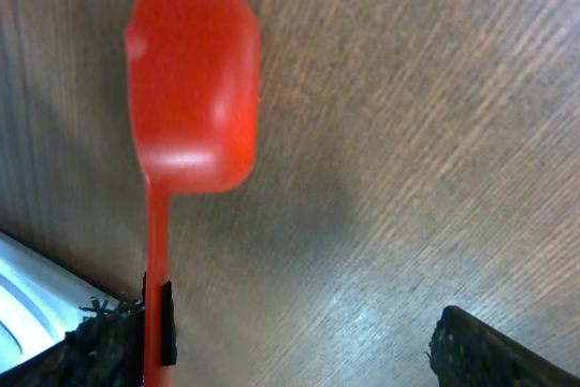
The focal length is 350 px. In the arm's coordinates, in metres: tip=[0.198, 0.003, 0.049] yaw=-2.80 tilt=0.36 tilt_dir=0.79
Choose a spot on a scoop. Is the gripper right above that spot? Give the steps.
Scoop: at (178, 111)
Where the gripper would land: (345, 202)
Offset right in the picture: about -0.039 m
Offset up in the picture: about 0.049 m
Picture right, in the arm's axes = (cos(yaw), sin(yaw)) = (cos(-2.80), sin(-2.80)) = (-0.942, -0.335)
Picture up, in the arm's axes = (-sin(yaw), cos(yaw)) = (0.335, -0.942)
Move = offset right * picture right + offset up * picture up = -0.039 * (-0.942, -0.335) + 0.049 * (0.335, -0.942) = (0.053, -0.033) m
Goal = tip + move = (0.198, 0.003) + (0.053, -0.033) = (0.251, -0.030) m
Distance to move = sqrt(0.053^2 + (-0.033)^2) = 0.062 m
Lined up (within 0.02 m)? 0.062 >= 0.02, so no
